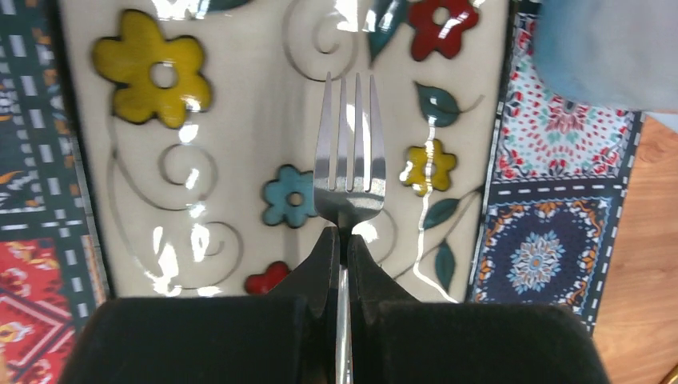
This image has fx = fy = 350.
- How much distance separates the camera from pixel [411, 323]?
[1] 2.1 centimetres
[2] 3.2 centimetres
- [2]
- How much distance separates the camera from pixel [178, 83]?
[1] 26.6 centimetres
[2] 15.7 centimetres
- [2]
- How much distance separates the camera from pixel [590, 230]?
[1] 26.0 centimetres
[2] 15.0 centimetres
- [1]
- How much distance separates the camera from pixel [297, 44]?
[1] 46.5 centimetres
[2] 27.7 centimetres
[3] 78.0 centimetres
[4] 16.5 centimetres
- [4]
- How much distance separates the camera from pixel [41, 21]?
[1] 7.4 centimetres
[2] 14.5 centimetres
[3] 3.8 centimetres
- [2]
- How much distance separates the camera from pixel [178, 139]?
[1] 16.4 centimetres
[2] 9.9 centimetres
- [1]
